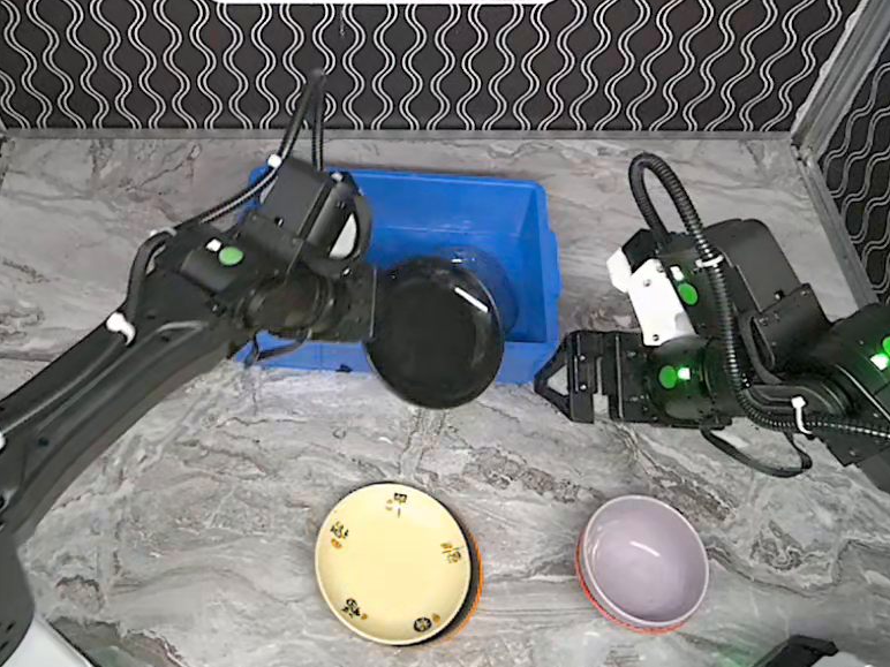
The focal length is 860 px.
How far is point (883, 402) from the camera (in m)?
0.452
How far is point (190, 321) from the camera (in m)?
0.532
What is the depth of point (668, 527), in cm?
80.5
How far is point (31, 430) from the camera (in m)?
0.465
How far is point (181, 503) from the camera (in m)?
0.898
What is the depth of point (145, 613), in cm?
83.5
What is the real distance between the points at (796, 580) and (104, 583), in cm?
68.0
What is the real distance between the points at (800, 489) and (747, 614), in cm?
15.3
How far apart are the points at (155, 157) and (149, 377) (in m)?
0.725
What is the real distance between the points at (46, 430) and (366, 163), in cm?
77.8
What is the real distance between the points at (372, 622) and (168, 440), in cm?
29.1
